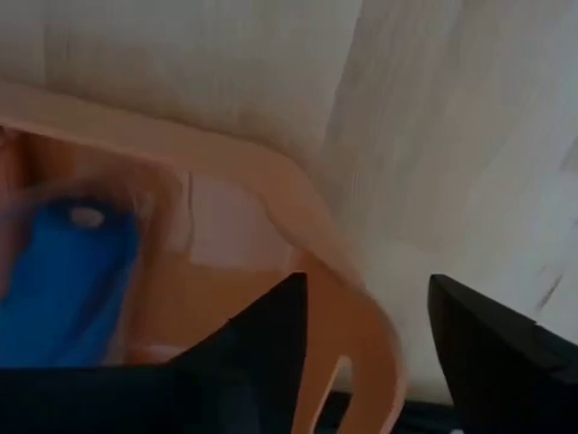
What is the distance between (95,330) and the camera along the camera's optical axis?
0.190 metres

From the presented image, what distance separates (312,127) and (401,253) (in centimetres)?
9.1

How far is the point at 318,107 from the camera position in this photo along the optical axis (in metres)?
0.187

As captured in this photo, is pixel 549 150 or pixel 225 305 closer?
pixel 549 150

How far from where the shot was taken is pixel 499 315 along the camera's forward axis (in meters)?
0.073

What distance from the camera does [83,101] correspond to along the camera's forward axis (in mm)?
179

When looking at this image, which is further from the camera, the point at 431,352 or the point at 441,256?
the point at 431,352

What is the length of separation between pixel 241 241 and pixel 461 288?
0.492ft

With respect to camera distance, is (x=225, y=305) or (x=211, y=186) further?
(x=225, y=305)

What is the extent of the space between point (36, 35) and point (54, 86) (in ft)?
0.067

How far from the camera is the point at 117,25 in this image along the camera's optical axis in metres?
0.173

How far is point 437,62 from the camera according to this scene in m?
0.176

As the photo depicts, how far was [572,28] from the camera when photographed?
0.167m

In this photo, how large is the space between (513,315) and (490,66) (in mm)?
147

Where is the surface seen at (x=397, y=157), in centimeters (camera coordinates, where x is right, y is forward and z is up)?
(5.7, 19.7, 3.1)

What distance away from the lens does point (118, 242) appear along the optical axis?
7.19 inches

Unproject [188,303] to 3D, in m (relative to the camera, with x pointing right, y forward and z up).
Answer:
(-0.059, 0.240, -0.051)
